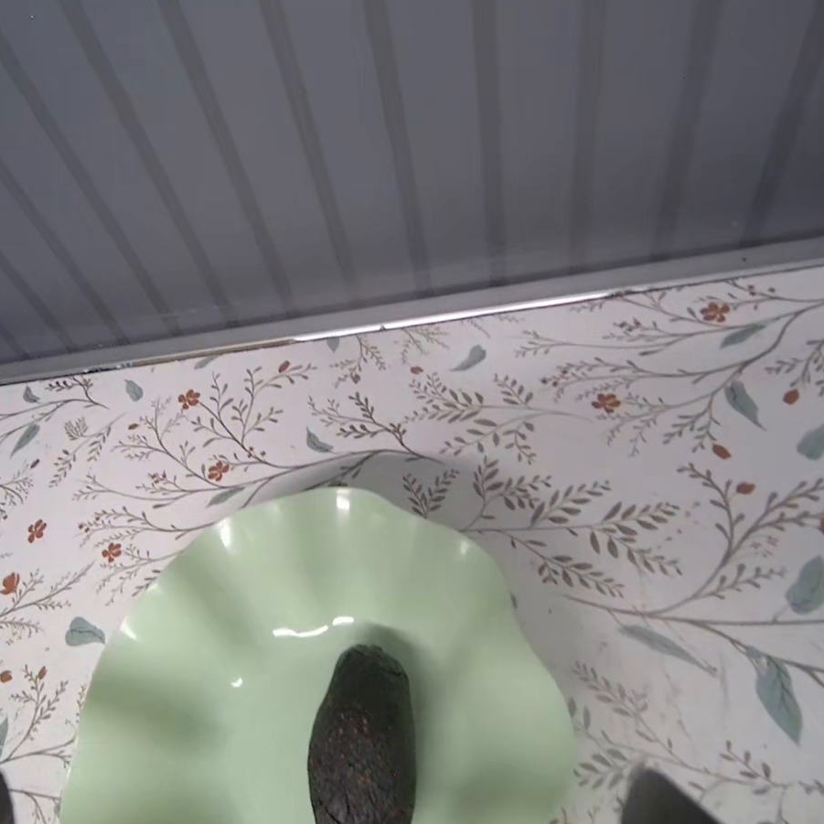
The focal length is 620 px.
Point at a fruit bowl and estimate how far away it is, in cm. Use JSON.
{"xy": [196, 775], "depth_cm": 32.0}
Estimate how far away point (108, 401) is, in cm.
51.2
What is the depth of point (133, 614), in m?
0.33
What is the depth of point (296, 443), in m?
0.43
